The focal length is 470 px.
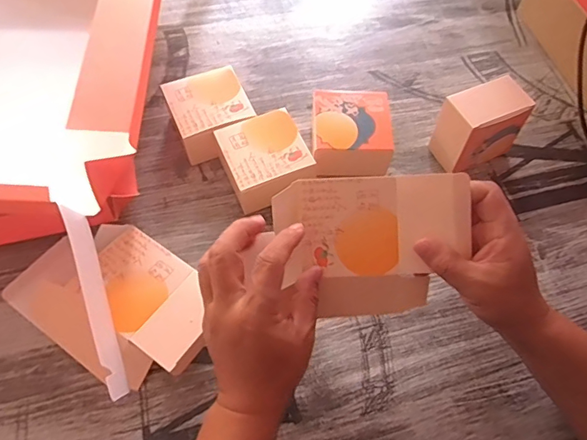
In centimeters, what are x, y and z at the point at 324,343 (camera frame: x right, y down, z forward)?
(3.0, 12.1, 45.5)

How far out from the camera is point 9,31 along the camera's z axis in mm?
616

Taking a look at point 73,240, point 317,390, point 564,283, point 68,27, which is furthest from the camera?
point 68,27

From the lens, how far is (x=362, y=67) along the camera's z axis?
2.092ft

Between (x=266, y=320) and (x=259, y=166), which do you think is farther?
(x=259, y=166)

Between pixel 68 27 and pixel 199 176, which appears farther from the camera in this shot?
pixel 68 27

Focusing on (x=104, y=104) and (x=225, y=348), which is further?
(x=104, y=104)

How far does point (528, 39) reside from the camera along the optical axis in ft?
2.179

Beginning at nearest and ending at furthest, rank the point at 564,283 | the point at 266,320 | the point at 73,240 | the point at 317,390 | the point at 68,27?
the point at 266,320, the point at 73,240, the point at 317,390, the point at 564,283, the point at 68,27

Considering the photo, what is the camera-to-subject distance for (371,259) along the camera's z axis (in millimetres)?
401

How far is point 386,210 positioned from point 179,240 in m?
0.230

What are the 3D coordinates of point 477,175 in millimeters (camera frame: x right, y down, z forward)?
(224, -54, 553)

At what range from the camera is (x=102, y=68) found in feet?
1.640

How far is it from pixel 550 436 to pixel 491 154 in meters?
0.308

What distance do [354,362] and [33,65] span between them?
503 mm

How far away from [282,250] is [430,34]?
472 millimetres

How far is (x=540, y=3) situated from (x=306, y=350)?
55.7 cm

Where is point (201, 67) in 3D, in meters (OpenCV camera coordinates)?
(-0.122, -0.205, 0.636)

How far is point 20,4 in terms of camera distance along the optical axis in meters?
0.625

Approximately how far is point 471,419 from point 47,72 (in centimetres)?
57.9

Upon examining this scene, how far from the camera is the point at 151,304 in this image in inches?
17.40

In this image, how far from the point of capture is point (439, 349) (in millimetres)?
451

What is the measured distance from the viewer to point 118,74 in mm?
497
